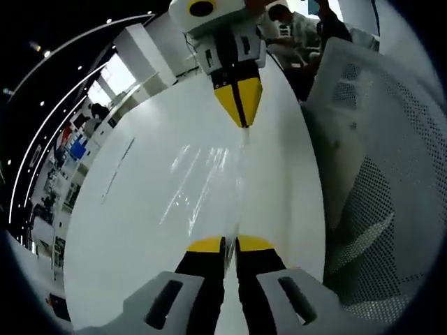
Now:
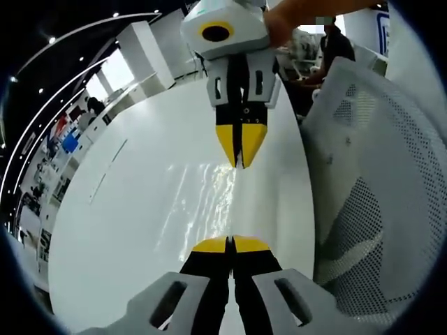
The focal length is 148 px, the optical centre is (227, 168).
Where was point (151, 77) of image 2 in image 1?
[153, 77]
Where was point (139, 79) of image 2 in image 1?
[140, 80]
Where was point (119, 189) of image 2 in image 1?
[128, 187]
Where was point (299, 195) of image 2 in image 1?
[307, 178]
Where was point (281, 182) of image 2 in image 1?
[289, 167]
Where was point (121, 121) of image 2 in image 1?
[126, 121]
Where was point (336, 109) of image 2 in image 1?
[338, 91]
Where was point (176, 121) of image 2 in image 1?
[181, 116]
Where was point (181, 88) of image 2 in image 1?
[183, 83]
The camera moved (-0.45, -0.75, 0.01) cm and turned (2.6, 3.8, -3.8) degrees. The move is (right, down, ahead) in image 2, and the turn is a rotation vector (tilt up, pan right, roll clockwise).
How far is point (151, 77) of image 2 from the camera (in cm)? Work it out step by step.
In image 1: (153, 77)
Lens distortion: too large to triangulate
Depth by eye ~ 297.6 cm
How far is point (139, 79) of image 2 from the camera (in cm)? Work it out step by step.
In image 1: (140, 80)
Lens distortion: too large to triangulate
Depth by eye ~ 332.3 cm
